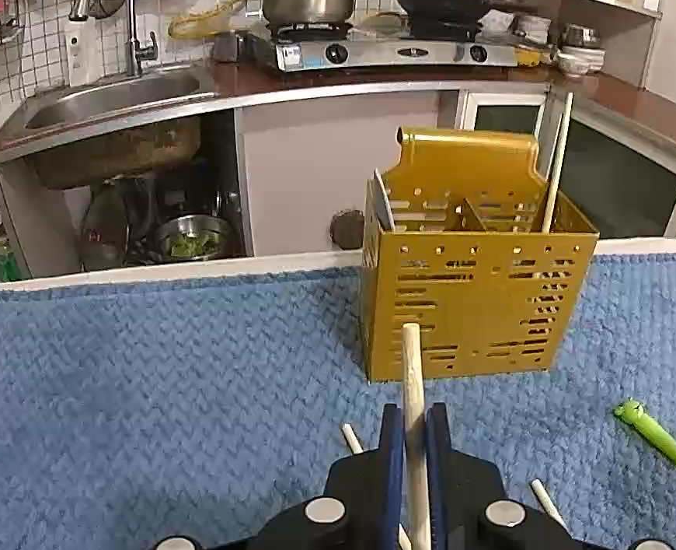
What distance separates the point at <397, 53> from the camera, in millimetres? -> The point at <397, 53> sits about 1127 mm away.
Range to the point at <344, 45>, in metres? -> About 1.072 m from the camera.
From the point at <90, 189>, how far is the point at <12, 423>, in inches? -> Straight line: 54.8 in.
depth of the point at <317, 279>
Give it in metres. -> The depth is 0.455 m.
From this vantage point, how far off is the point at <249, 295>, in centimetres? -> Roughly 43.6 cm from the viewpoint.
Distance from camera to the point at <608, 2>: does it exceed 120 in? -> No.
